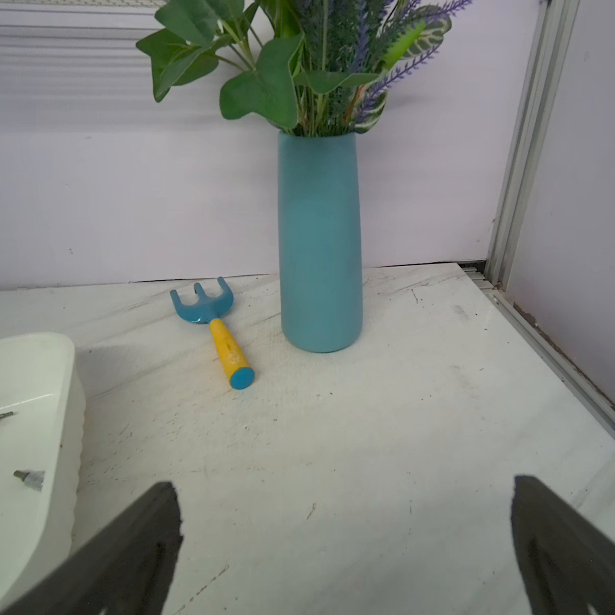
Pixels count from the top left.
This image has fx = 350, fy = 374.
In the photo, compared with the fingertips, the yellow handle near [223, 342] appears higher.
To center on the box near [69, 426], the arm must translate left.
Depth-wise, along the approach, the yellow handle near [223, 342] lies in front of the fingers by 0.254m.
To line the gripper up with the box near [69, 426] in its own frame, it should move 0.201m to the left and 0.102m down.
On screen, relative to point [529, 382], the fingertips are lower.
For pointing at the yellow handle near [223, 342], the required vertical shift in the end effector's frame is down.
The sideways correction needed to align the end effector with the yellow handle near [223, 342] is 0.132m to the left.
